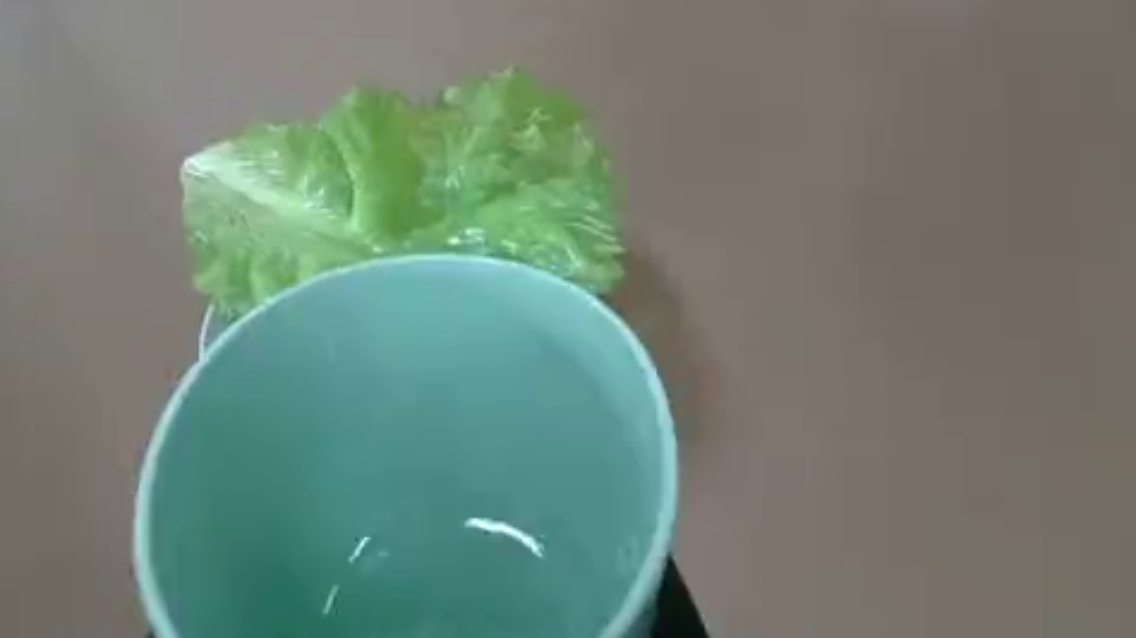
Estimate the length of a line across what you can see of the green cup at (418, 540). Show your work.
True size ≈ 6.6 cm
Opposite edges: (135, 540), (669, 540)
Size in the image = 669 - 135 = 534 px
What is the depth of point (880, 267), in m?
0.314
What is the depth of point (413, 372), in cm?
15.2
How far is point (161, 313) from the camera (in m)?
0.392
